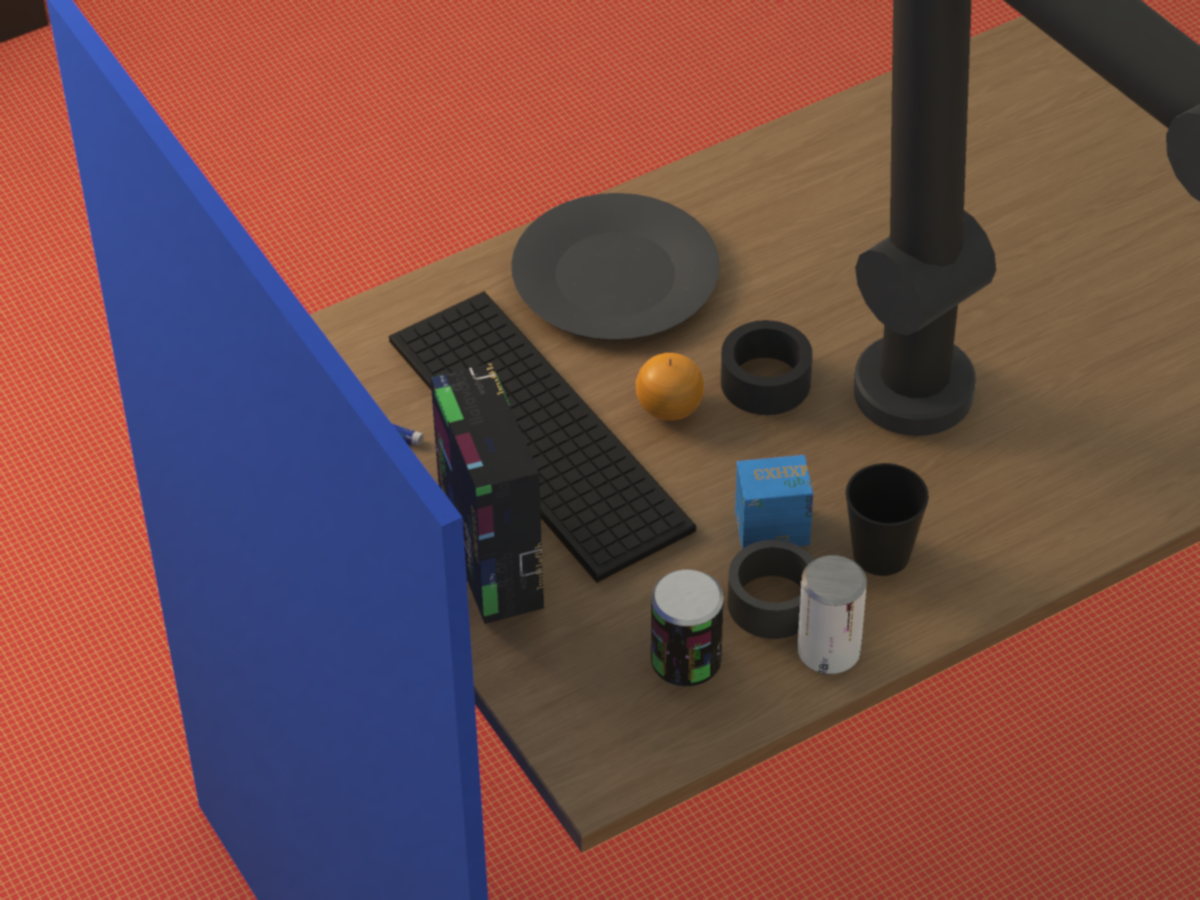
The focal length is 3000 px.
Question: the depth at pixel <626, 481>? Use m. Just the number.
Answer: 3.29

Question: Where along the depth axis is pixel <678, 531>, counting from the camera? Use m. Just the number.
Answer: 3.25

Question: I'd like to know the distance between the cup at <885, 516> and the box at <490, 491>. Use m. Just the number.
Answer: 0.47

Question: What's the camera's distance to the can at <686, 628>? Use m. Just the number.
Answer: 3.05

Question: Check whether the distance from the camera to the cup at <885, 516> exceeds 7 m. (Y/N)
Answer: N

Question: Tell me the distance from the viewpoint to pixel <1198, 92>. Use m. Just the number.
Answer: 2.81

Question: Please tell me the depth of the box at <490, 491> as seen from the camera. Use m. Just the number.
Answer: 3.03

